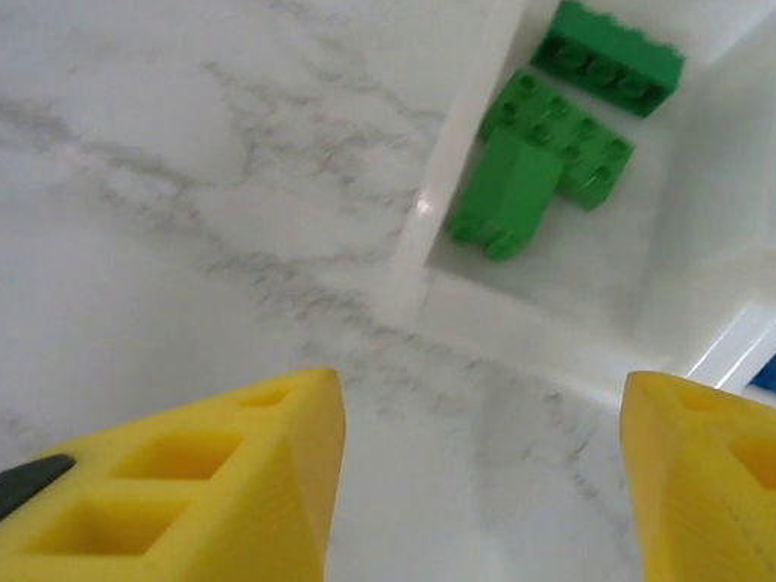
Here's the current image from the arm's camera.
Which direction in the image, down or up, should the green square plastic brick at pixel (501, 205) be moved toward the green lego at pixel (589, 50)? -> up
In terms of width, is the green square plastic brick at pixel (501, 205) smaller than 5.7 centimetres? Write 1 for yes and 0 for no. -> 1
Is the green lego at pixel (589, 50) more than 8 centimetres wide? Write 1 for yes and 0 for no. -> 0
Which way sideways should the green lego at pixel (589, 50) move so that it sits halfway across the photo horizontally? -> left
